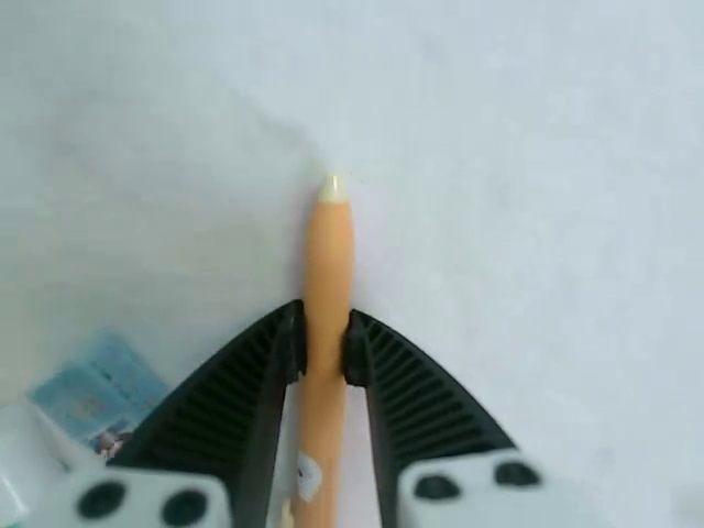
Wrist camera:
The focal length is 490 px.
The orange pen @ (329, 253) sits 12.4 centimetres from the camera.
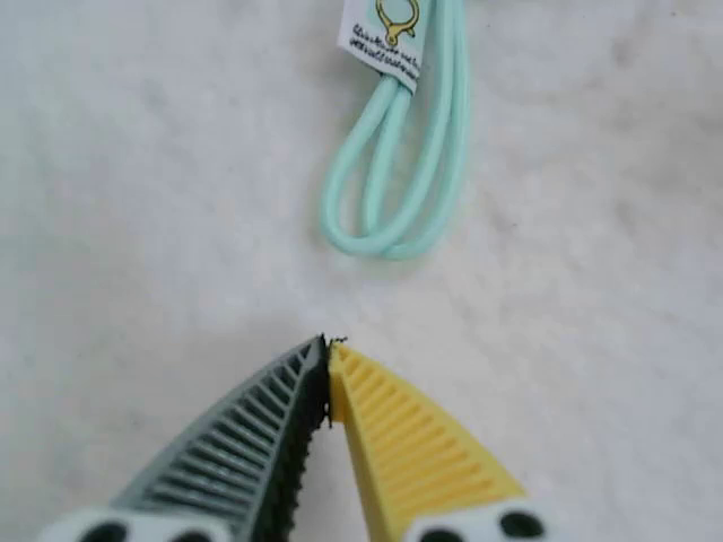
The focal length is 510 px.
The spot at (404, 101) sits 14.8 centimetres from the camera.
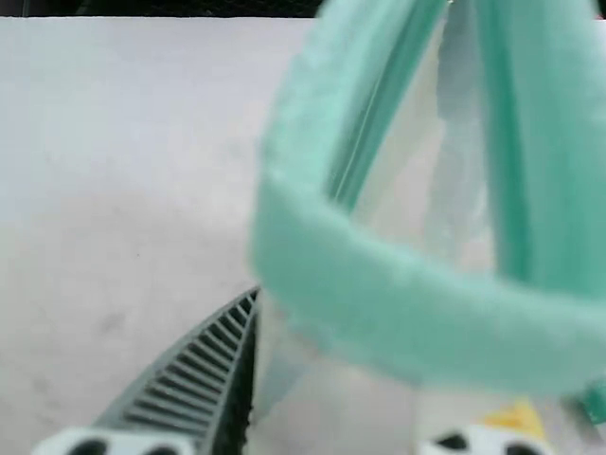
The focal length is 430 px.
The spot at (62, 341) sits 22.7 centimetres from the camera.
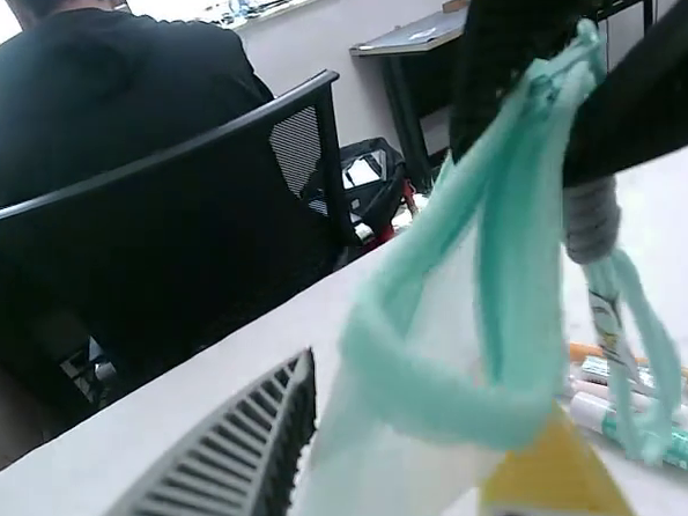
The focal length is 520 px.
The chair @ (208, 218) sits 69.3 centimetres from the camera.
